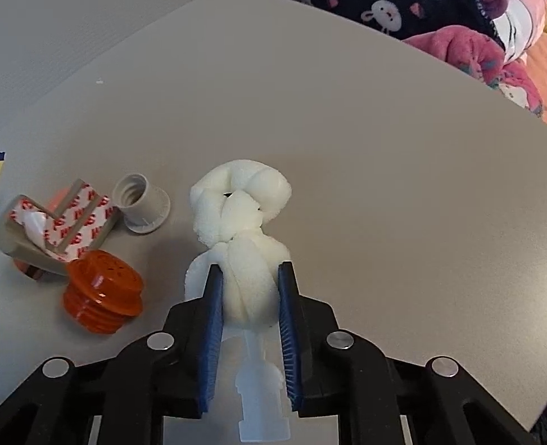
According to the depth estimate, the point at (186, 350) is 8.0 centimeters from the camera.
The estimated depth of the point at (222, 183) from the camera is 14.0 centimeters.
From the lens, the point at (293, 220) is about 19.3 centimeters away.
